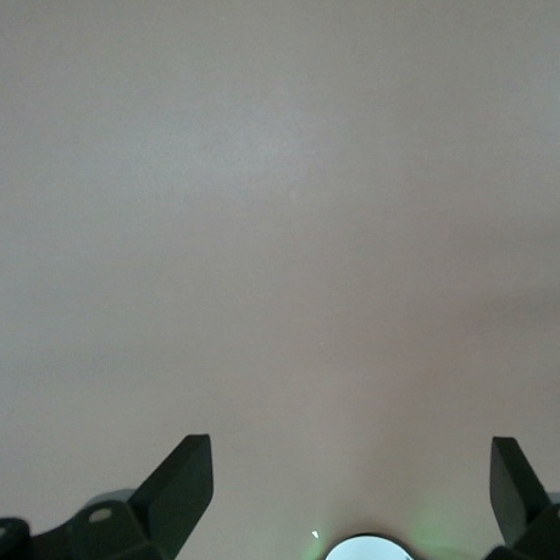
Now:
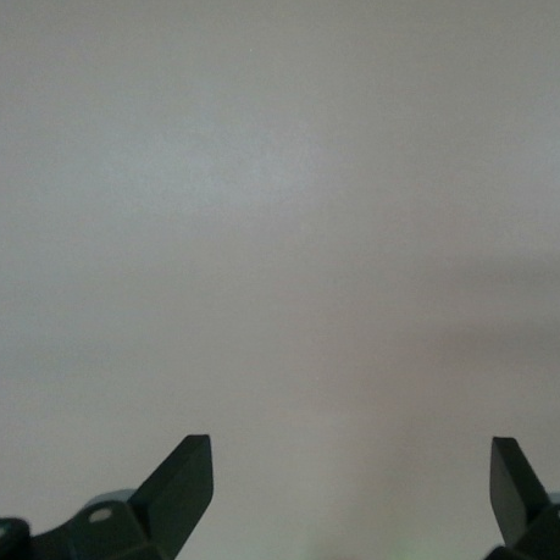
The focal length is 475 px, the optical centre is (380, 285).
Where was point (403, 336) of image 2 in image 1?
[403, 296]
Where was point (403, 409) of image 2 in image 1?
[409, 369]
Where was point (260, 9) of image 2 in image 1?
out of view
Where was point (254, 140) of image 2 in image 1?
[236, 111]
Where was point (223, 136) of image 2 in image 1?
[206, 109]
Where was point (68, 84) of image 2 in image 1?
[50, 73]
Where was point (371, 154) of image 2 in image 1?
[354, 113]
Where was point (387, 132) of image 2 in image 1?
[368, 89]
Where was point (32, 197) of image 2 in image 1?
[31, 188]
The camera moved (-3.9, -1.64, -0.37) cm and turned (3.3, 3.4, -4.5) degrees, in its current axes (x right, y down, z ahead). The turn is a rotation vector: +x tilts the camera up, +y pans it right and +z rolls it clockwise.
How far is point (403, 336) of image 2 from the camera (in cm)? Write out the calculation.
In image 1: (403, 296)
Lens distortion: small
Without the rotation = (403, 296) rotated by (-3.3, -3.4, 4.5) degrees = (373, 324)
Disparity in x = 373 - 403 = -30 px
Pixels from centre = 373 - 380 = -7 px
Depth = (focal length * move right - pixels from centre * move ahead) / disparity = (475 * (-3.9) - (-7) * (-0.37)) / (-30) = (-1852.5 - 2.59) / (-30) = -1855.09 / (-30) = 61.8 cm
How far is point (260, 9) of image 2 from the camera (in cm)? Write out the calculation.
In image 1: out of view, so can't triangulate
Depth by eye ~ 56.0 cm
